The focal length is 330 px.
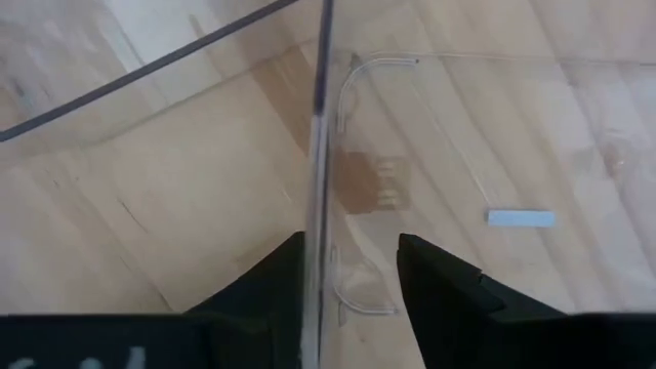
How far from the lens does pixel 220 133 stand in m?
0.176

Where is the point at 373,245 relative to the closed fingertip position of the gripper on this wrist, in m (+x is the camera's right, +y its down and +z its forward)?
(0.017, 0.015, 0.082)

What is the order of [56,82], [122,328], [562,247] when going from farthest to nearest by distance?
[562,247] → [56,82] → [122,328]

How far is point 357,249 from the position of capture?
191 mm

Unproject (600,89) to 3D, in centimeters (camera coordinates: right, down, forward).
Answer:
(15.5, -5.4, 18.6)

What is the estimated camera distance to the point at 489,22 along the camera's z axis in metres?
0.176

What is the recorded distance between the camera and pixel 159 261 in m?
0.183

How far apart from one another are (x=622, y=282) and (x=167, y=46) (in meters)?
0.296

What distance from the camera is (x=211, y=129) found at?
0.175m

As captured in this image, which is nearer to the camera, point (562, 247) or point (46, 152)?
point (46, 152)

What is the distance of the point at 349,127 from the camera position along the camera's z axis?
0.180 meters

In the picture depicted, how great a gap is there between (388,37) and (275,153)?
86 millimetres

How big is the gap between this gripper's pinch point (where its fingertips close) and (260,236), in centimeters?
8.9

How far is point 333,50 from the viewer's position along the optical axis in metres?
0.173

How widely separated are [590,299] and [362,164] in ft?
0.547

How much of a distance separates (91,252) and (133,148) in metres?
0.063

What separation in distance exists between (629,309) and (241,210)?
24.6cm

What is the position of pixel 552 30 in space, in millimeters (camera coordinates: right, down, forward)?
(124, -85, 179)

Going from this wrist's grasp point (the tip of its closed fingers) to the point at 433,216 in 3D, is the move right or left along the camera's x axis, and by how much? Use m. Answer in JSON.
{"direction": "right", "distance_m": 0.051}

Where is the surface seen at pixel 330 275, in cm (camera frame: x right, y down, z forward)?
(0.3, 5.2, 19.3)

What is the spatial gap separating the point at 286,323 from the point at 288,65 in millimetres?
139

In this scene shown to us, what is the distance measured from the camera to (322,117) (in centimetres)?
17.8

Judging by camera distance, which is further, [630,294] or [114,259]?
[630,294]

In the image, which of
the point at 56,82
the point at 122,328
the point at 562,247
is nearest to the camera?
the point at 122,328

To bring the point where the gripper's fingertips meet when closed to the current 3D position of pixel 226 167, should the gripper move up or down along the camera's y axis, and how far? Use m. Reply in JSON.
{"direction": "up", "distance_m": 0.028}

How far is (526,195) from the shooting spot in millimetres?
191
